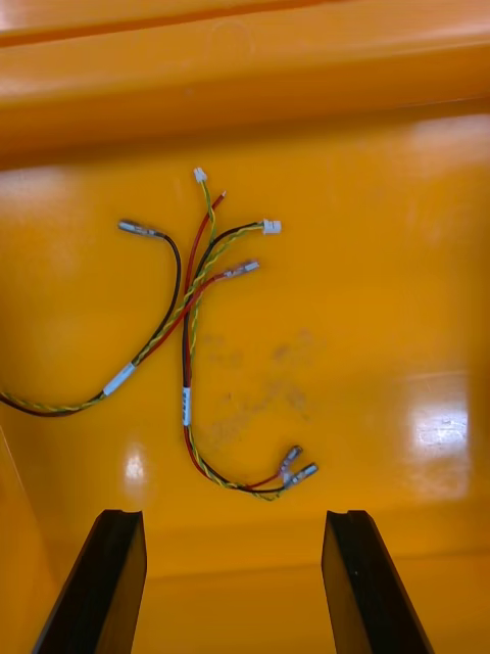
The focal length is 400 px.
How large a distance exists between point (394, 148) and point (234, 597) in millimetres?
275

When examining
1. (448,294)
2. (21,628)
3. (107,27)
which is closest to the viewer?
(107,27)

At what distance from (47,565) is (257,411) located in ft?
0.58

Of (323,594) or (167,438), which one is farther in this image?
(323,594)

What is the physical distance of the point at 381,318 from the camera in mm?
208

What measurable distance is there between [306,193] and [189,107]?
0.232 ft

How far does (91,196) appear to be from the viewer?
0.18 metres

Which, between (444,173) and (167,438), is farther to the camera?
(167,438)

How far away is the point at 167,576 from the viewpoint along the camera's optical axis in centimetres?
26.7

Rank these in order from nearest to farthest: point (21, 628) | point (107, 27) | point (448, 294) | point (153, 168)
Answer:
point (107, 27) → point (153, 168) → point (448, 294) → point (21, 628)

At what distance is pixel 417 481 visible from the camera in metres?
0.24

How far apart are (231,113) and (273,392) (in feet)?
0.45

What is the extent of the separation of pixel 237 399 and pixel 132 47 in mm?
164

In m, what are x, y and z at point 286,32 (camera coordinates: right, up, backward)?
(0.014, 0.082, -0.111)

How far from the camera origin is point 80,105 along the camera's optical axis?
0.12 metres

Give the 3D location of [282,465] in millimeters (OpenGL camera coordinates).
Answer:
(27, -81, -236)

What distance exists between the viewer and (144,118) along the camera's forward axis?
0.471ft

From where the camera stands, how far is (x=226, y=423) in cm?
22.7

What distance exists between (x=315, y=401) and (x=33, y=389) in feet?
0.51

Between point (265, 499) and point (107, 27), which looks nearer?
point (107, 27)

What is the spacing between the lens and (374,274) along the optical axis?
0.20 meters

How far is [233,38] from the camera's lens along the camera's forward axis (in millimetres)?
112

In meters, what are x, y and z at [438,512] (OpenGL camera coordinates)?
(0.128, -0.117, -0.252)
